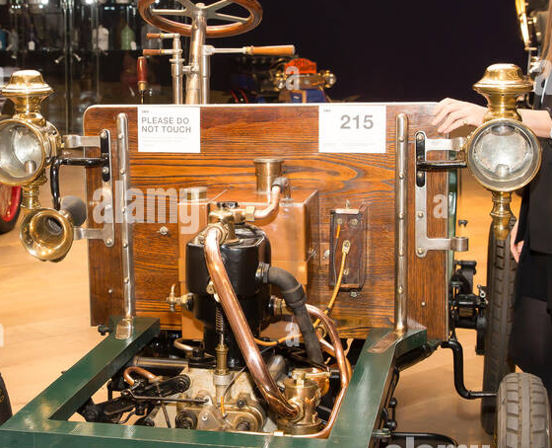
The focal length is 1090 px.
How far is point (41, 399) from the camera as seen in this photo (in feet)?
6.60

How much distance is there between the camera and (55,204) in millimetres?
2400

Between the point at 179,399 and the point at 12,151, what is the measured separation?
2.02ft

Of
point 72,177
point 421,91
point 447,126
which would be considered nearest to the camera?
point 447,126

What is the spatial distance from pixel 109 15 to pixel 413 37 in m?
3.10

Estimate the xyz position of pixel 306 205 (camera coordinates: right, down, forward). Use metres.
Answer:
(0.07, -0.04, 2.50)

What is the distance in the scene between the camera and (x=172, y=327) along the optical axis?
8.66 ft

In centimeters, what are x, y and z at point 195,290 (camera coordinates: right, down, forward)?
(-16, 13, 217)

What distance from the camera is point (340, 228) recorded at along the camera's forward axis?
8.50 feet

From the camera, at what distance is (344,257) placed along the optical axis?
2551 mm

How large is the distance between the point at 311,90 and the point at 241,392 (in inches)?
284

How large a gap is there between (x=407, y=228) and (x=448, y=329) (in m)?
0.35

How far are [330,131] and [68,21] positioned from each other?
24.4ft

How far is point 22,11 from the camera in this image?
950 cm

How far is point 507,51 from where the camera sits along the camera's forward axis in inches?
413

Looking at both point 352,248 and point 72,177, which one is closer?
point 352,248

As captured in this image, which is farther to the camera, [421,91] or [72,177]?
[421,91]

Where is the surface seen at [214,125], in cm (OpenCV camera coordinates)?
(-15, -23, 263)

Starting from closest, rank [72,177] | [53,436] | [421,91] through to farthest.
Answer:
[53,436], [72,177], [421,91]

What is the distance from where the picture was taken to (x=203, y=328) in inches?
95.8

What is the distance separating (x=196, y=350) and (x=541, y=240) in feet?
2.64

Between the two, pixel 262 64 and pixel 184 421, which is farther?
pixel 262 64

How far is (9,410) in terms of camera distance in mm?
2248
